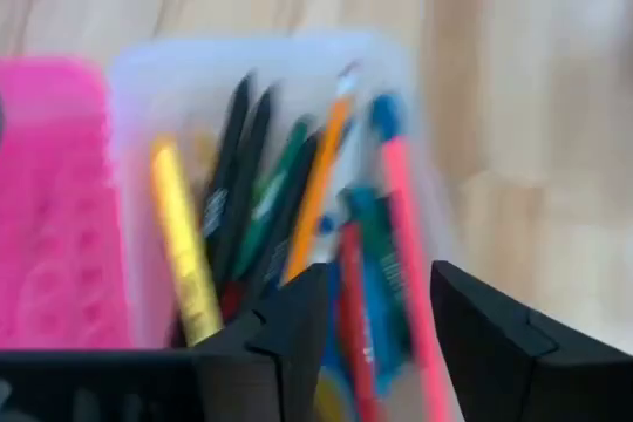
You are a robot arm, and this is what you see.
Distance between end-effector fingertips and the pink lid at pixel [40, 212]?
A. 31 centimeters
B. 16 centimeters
B
